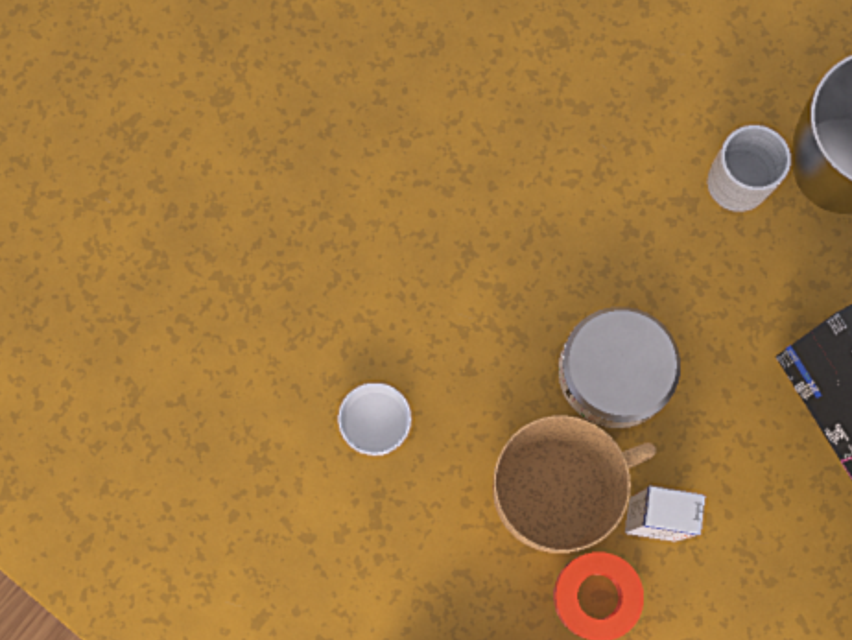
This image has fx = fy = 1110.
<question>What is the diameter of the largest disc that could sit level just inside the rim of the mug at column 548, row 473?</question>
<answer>9 cm.</answer>
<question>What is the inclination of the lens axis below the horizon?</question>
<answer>75°.</answer>
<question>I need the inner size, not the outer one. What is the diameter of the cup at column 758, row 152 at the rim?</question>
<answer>5 cm.</answer>
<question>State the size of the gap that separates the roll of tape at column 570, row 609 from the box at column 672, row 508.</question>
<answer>2 cm.</answer>
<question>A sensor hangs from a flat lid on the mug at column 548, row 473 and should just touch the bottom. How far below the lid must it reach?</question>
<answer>7 cm.</answer>
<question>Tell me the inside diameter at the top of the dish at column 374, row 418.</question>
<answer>5 cm.</answer>
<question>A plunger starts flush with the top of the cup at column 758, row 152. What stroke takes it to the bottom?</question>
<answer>4 cm.</answer>
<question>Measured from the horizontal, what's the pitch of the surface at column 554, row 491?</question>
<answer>0°.</answer>
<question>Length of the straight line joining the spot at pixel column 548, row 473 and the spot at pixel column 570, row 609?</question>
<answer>10 cm.</answer>
